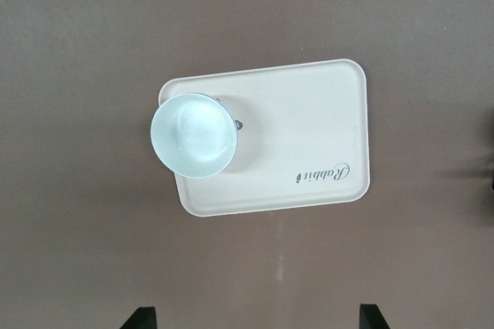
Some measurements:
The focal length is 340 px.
(1) Sideways distance, fingertips to the light blue cup seen at x=193, y=127?
Solution: 12.2 centimetres to the left
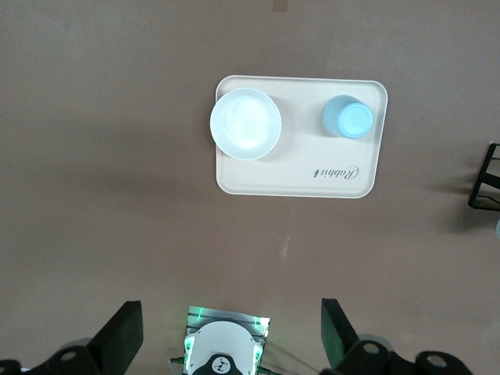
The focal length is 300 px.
(2) Sideways distance, fingertips to the light blue cup seen at x=348, y=117?
Solution: 15.9 centimetres to the right
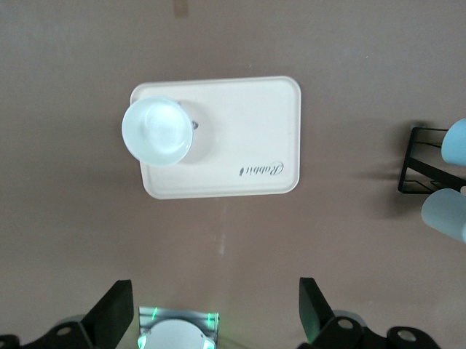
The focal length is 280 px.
(3) Sideways distance, fingertips to the light blue cup seen at x=156, y=125?
Solution: 13.4 centimetres to the left
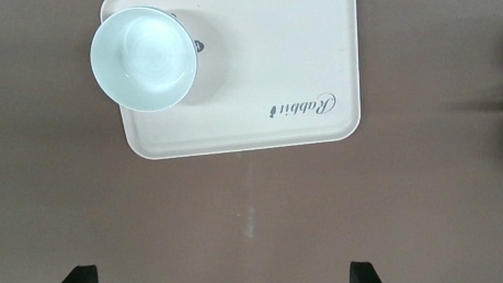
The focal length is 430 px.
(4) Sideways distance, fingertips to the light blue cup seen at x=144, y=52?
Solution: 12.3 centimetres to the left
